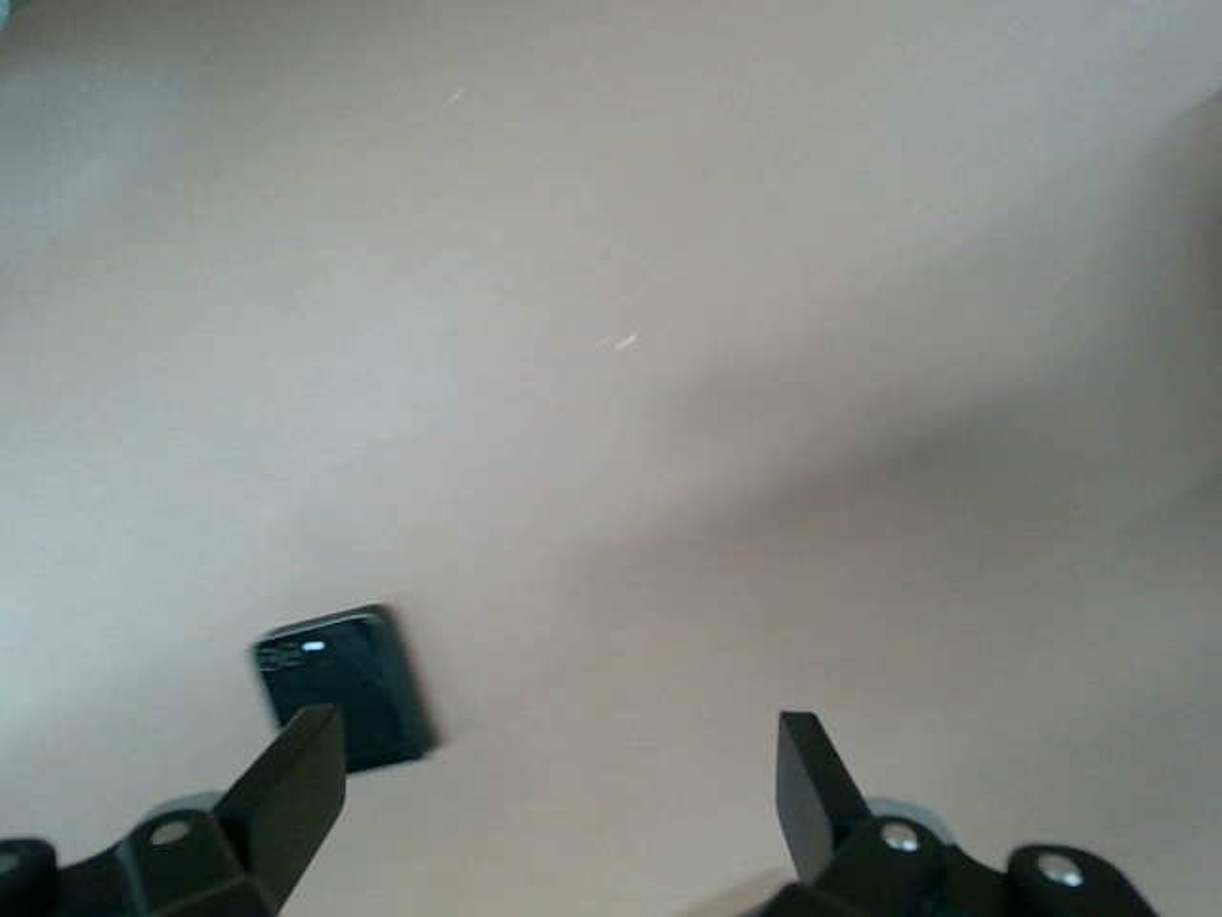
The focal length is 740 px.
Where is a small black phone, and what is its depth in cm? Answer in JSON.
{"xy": [346, 660], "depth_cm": 37.2}
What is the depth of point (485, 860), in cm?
39.6
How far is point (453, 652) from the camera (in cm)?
37.9
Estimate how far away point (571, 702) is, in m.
0.378
